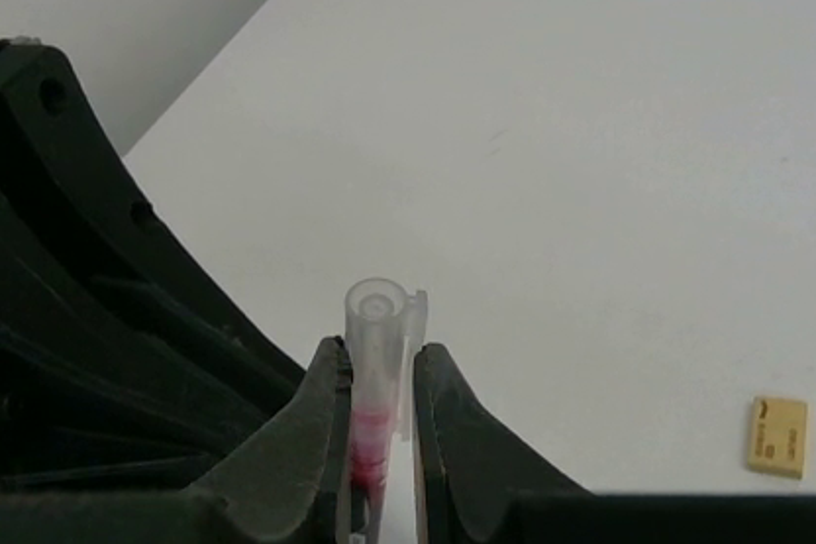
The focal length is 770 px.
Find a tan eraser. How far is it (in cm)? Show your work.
Position in the image: (781, 419)
Edges: (774, 474), (782, 399)
Size in the image = sqrt((782 - 774)^2 + (474 - 399)^2) = 75 px
Physical size ≈ 3.3 cm
Depth = focal length * physical size / size in the image = 770 * 3.3 / 75 = 33.9 cm
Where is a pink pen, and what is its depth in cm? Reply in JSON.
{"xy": [383, 317], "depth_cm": 13.7}
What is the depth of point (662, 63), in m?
0.506
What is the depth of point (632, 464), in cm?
36.5
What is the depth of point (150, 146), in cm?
70.5
